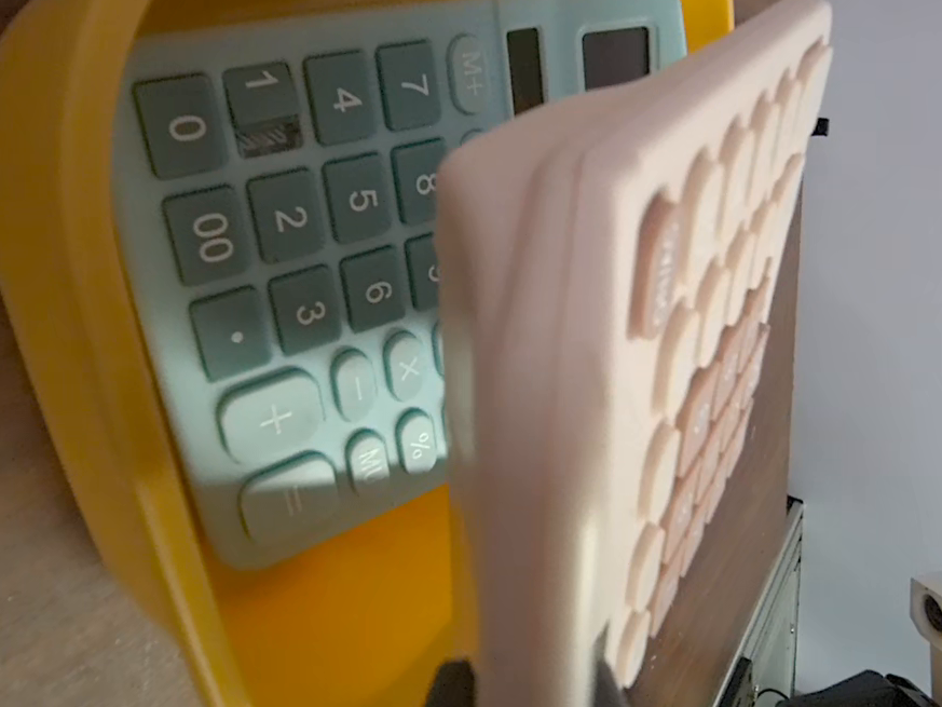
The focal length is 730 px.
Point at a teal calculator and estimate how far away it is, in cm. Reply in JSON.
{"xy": [291, 205], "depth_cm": 15.7}
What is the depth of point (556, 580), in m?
0.062
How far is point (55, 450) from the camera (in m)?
0.151
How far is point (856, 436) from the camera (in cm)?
76.3
